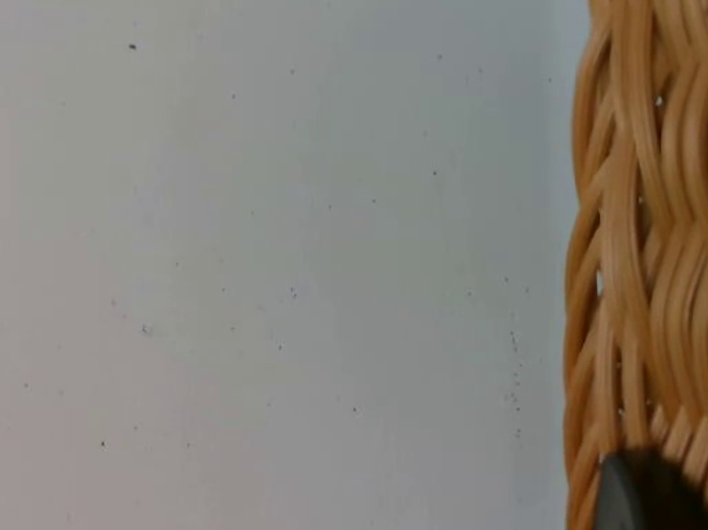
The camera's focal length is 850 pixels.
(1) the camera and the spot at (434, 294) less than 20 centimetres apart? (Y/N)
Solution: N
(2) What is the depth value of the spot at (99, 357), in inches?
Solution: 9.9 inches
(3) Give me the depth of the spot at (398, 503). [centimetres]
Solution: 29.6 centimetres
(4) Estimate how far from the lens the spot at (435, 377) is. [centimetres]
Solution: 30.1 centimetres
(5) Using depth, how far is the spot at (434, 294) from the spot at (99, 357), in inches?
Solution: 4.5 inches
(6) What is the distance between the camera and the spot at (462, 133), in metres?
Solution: 0.306 metres
